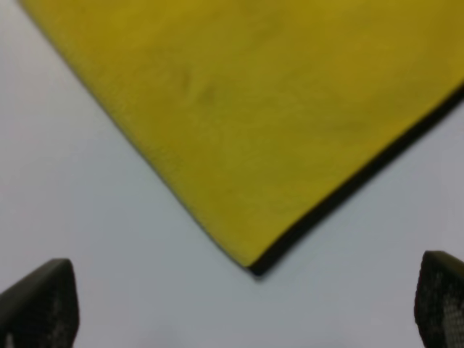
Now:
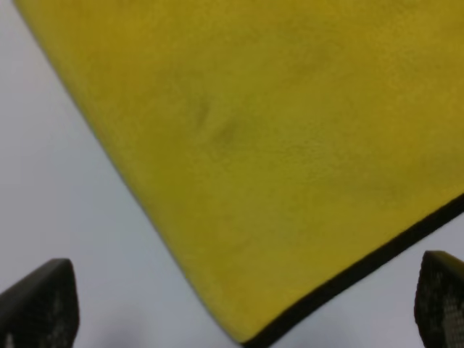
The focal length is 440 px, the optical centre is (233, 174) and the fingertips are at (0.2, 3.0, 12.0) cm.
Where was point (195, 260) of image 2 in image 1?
[200, 201]
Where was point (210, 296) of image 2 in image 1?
[216, 229]
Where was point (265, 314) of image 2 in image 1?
[264, 239]
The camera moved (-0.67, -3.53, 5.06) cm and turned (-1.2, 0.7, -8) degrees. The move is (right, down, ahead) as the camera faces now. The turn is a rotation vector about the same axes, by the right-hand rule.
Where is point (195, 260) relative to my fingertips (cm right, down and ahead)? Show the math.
Match in image 1: (200, 201)
Lens distortion: small
Corrected for the turn = (200, 201) rotated by (1.2, -0.7, 8) degrees = (192, 187)
Disparity in y = 187 - 260 = -73 px
Pixels from centre = 187 - 174 = 13 px
Depth = (focal length * move down - pixels from centre * move ahead) / disparity = (440 * (-3.53) - 13 * 5.06) / (-73) = (-1553.2 - 65.78) / (-73) = -1618.98 / (-73) = 22.2 cm
Right of the camera = (x - centre x) * depth / focal length = (195 - 233) * 22.2 / 440 = -1.9 cm
Down from the camera = (y - centre y) * depth / focal length = (260 - 174) * 22.2 / 440 = 4.3 cm
Offset = (right, down, depth) - fingertips = (-1.9, 4.3, 22.2) - (0.2, 3.0, 12.0) = (-2.1, 1.3, 10.2) cm
Between the fingers? no
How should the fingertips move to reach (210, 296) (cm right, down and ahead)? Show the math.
Match in image 1: (216, 229)
Lens distortion: small
Corrected for the turn = (216, 229) rotated by (1.2, -0.7, 8) degrees = (204, 216)
Disparity in y = 216 - 296 = -80 px
Pixels from centre = 216 - 174 = 42 px
Depth = (focal length * move down - pixels from centre * move ahead) / disparity = (440 * (-3.53) - 42 * 5.06) / (-80) = (-1553.2 - 212.52) / (-80) = -1765.72 / (-80) = 22.1 cm
Right of the camera = (x - centre x) * depth / focal length = (210 - 233) * 22.1 / 440 = -1.2 cm
Down from the camera = (y - centre y) * depth / focal length = (296 - 174) * 22.1 / 440 = 6.1 cm
Offset = (right, down, depth) - fingertips = (-1.2, 6.1, 22.1) - (0.2, 3.0, 12.0) = (-1.4, 3.1, 10.1) cm
Between the fingers? no
